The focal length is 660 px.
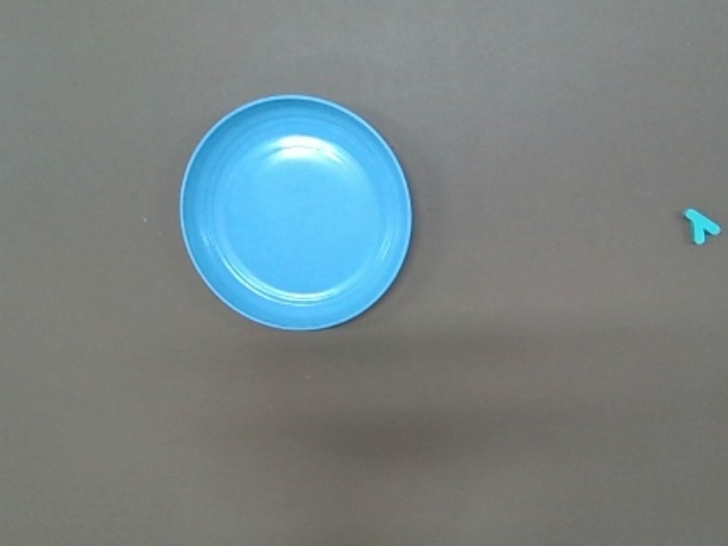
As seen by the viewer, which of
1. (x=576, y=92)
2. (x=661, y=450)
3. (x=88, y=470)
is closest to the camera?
(x=576, y=92)

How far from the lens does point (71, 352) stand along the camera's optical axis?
0.625 meters

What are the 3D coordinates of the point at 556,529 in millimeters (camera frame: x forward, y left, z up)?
(614, -189, -252)

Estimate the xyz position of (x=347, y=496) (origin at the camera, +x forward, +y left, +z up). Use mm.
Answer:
(625, 16, -218)

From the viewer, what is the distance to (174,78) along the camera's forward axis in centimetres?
57.7

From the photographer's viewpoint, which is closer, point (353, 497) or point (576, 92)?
point (576, 92)

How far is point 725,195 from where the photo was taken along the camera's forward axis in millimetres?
552

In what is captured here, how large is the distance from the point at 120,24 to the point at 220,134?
0.125 m

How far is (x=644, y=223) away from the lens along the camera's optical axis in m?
0.562

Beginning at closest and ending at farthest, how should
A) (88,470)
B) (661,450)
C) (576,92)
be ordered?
(576,92) < (661,450) < (88,470)

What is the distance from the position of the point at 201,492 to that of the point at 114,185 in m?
0.302

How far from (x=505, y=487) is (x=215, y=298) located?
0.327 m

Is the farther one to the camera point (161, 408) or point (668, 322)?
point (161, 408)

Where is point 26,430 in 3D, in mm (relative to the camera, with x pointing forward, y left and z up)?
(642, 328, -153)

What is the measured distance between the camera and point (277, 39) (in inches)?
22.21

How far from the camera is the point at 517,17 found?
0.545m

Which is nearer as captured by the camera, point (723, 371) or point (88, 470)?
point (723, 371)

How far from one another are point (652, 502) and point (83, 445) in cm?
55.6

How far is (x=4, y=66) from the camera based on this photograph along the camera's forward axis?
58.7 cm

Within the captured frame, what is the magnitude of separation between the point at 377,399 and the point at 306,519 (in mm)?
145

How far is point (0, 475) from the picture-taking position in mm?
652

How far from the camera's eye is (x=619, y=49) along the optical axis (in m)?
0.542

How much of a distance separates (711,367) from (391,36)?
40.9 cm
